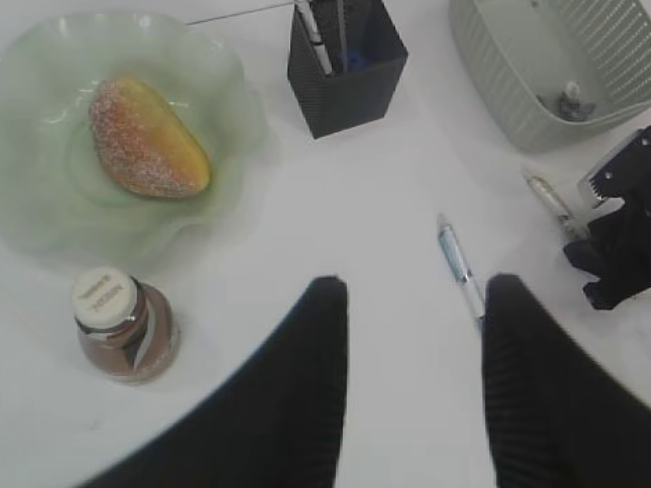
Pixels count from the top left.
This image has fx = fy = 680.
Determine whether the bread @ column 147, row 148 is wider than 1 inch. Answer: Yes.
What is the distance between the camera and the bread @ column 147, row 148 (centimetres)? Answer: It's 51.7 centimetres away.
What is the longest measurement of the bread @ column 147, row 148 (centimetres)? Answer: Around 10.9 centimetres long.
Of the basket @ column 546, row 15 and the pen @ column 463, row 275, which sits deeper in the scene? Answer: the basket
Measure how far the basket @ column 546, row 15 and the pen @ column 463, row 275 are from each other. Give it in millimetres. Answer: Straight line: 317 millimetres.
